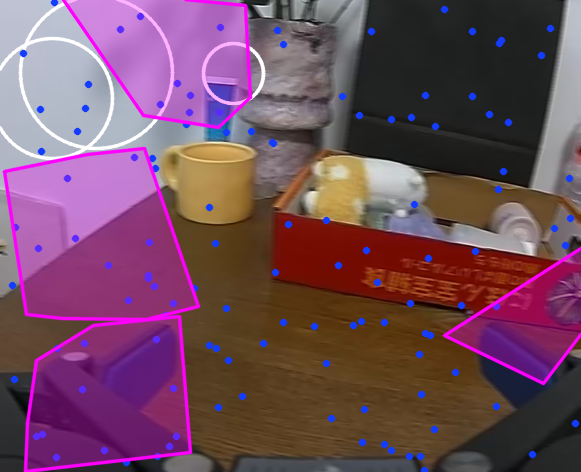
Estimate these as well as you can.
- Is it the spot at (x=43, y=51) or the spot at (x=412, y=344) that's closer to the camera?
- Looks like the spot at (x=412, y=344).
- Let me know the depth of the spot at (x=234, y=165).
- 535 mm or so.
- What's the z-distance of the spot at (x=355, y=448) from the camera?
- Roughly 272 mm.
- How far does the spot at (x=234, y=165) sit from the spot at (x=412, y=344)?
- It comes to 285 mm.
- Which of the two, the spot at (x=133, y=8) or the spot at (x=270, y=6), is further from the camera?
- The spot at (x=133, y=8) is further away.
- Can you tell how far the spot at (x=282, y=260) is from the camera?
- About 440 mm from the camera.
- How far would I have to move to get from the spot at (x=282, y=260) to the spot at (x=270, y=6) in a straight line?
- My estimate is 404 mm.
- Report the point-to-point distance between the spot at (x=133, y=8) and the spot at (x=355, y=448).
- Straight line: 782 mm.
